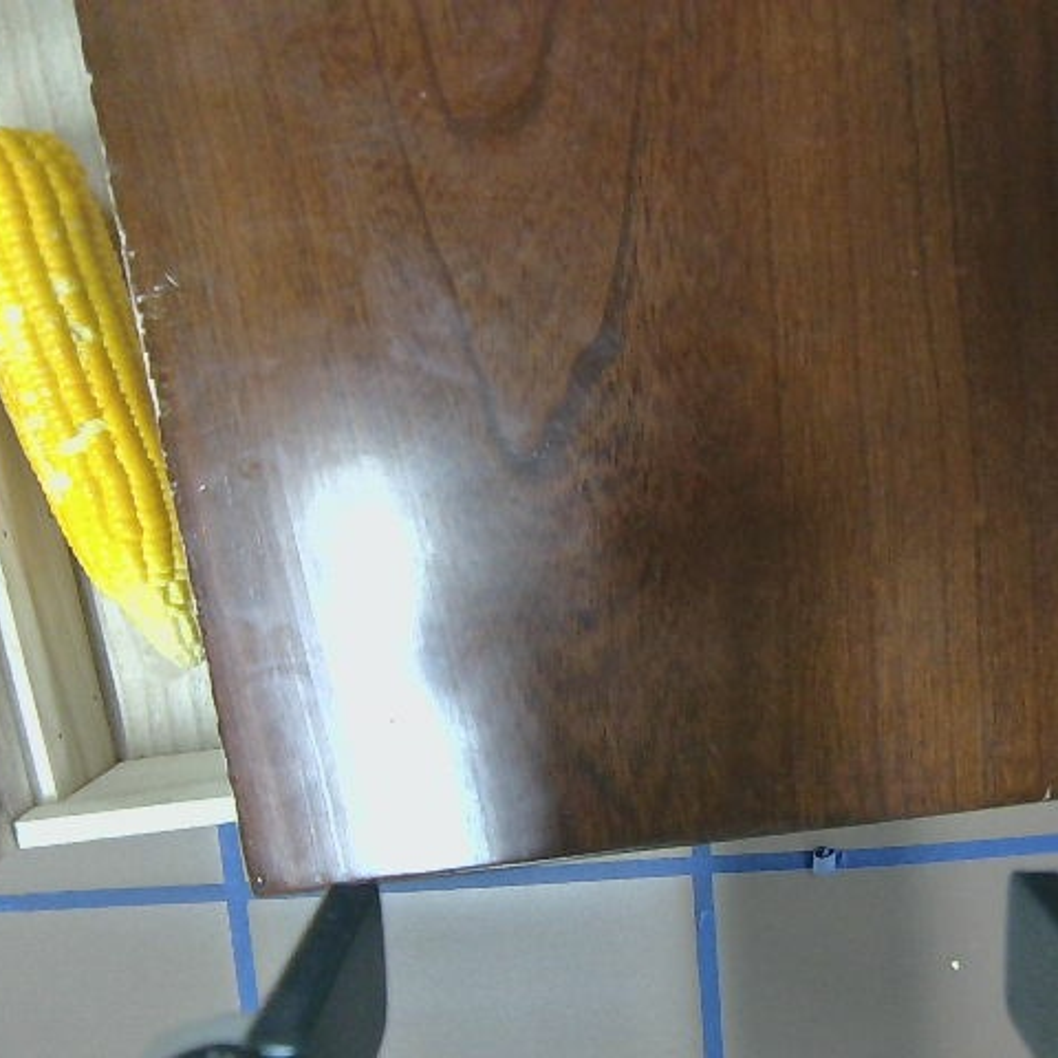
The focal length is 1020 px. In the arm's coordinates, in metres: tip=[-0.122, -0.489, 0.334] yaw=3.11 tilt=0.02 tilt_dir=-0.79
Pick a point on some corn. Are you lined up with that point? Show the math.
Corn: pixel (20, 225)
Where the gripper would land: (661, 690)
Gap right in the image ≈ -0.193 m
Gap up in the image ≈ 0.140 m
Image right, in the arm's axes = (cos(yaw), sin(yaw)) = (cos(3.11), sin(3.11)) = (-1.000, 0.032)
Image up, in the arm's axes = (-sin(yaw), cos(yaw)) = (-0.032, -1.000)
Move = gap right × image right + gap up × image up = -0.193 × (-1.000, 0.032) + 0.140 × (-0.032, -1.000) = (0.189, -0.146) m
New position = tip + move = (-0.122, -0.489) + (0.189, -0.146) = (0.067, -0.635) m
Distance to move = √(0.189² + (-0.146)²) = 0.239 m
Lined up (within 0.02 m)? 0.239 ≥ 0.02, so no
